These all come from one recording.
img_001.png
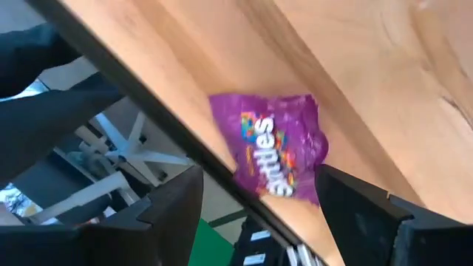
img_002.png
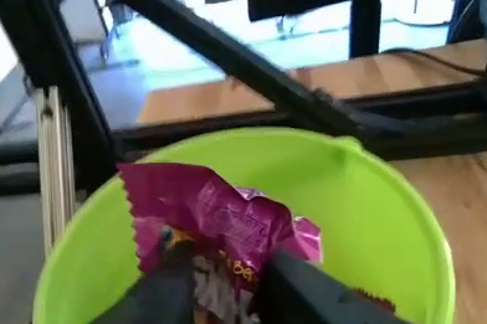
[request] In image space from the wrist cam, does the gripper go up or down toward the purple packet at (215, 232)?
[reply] Should be up.
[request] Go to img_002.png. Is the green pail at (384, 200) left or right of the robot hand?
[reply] Going by the photo, right.
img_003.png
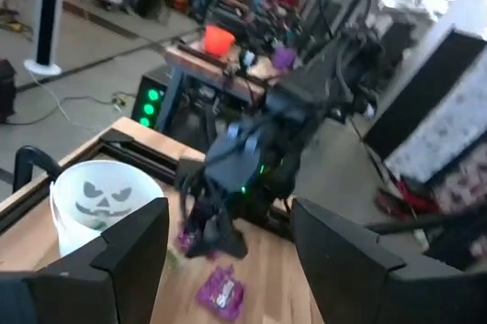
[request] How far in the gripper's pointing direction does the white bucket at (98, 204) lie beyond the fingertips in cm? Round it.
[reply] Roughly 29 cm.
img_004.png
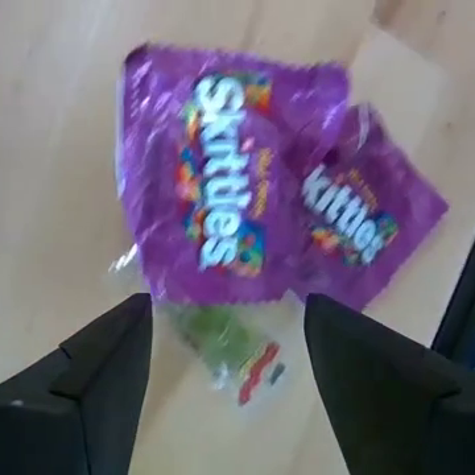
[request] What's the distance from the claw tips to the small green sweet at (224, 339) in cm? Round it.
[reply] 6 cm, roughly.
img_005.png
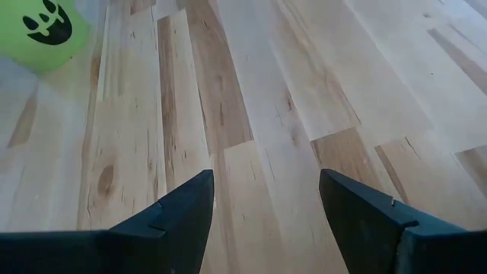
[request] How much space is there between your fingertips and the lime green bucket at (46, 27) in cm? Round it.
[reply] Roughly 37 cm.
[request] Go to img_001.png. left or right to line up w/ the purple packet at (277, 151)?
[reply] Confirmed: right.
